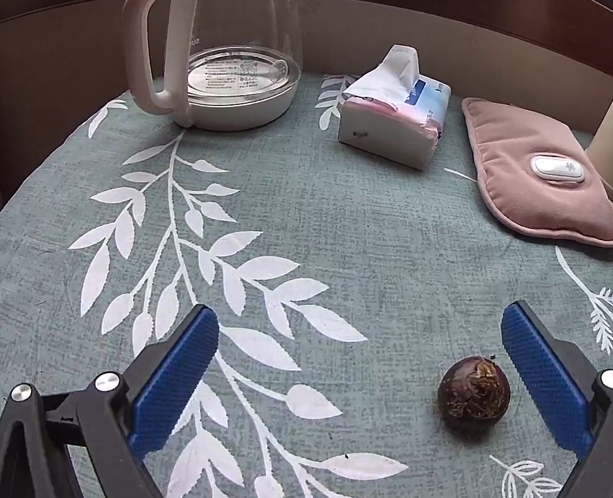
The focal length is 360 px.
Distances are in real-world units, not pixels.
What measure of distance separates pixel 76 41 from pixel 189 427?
0.645 m

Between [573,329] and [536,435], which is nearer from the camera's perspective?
[536,435]

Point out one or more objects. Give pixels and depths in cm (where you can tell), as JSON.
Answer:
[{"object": "dark passion fruit", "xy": [473, 393], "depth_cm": 16.0}, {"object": "glass kettle", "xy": [231, 32]}, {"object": "tissue pack", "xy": [393, 113], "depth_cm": 29.3}]

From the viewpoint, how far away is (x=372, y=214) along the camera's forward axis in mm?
266

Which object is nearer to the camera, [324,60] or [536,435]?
[536,435]

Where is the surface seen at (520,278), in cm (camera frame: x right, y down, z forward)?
(16.0, 2.6, 23.4)

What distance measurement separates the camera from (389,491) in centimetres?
14.5

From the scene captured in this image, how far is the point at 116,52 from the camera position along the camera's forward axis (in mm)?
475

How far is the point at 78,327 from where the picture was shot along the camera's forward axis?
0.183 metres

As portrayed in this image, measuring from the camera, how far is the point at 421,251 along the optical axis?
24.6cm

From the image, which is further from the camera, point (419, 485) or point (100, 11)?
point (100, 11)

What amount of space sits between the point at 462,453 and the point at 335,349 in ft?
0.309

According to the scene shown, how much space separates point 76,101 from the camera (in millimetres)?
540

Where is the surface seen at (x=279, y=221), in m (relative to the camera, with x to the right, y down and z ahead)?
(-0.019, -0.020, 0.257)

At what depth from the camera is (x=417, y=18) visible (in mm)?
410

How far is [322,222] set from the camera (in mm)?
258

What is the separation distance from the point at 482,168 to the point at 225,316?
26.1 cm

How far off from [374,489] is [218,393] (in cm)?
9.3
